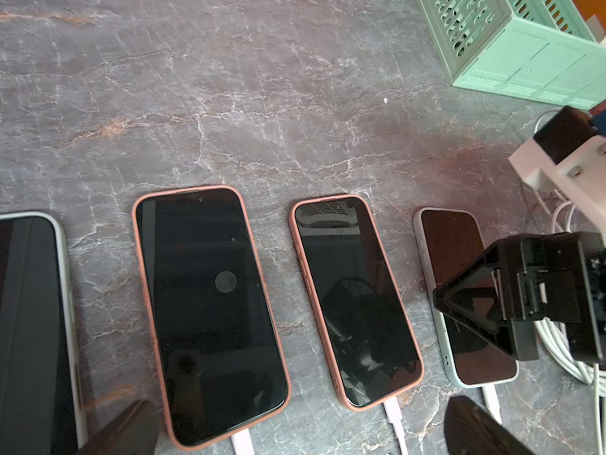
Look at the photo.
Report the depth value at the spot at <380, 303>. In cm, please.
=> 24.2 centimeters
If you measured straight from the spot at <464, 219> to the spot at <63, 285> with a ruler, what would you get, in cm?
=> 33.2 centimeters
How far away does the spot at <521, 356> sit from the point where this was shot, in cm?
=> 17.8 centimeters
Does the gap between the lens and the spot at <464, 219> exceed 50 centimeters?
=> No
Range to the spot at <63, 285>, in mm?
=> 169 millimeters
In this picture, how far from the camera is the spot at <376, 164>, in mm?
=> 310 millimeters
